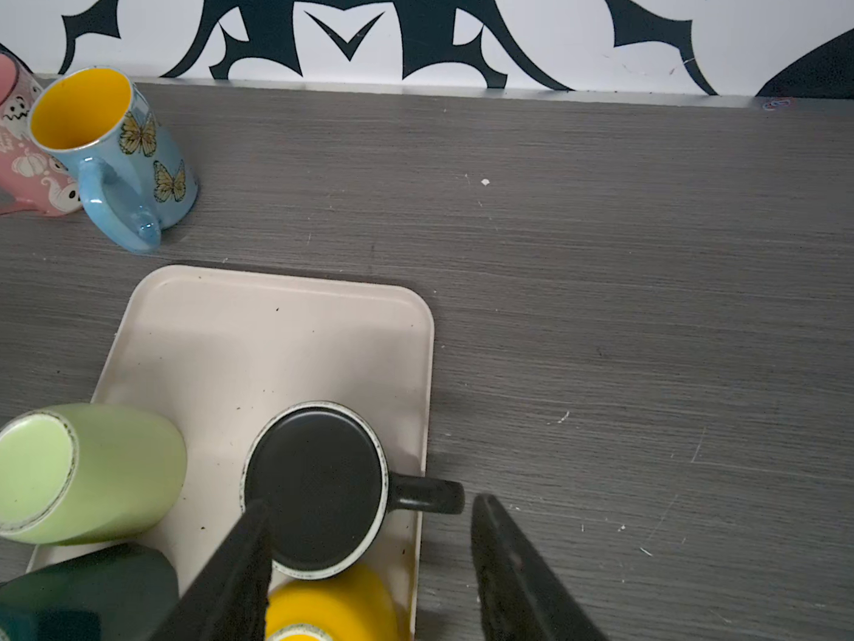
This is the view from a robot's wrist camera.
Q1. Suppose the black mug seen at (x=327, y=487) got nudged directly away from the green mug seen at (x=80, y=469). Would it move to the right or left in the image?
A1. right

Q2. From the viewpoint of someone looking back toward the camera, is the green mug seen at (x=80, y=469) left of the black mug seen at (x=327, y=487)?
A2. no

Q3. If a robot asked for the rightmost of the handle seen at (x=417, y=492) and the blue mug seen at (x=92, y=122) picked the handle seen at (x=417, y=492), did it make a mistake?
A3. no

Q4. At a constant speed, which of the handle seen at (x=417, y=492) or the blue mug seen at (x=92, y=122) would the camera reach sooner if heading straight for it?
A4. the handle

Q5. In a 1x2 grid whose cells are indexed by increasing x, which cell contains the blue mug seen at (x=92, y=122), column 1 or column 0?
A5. column 0

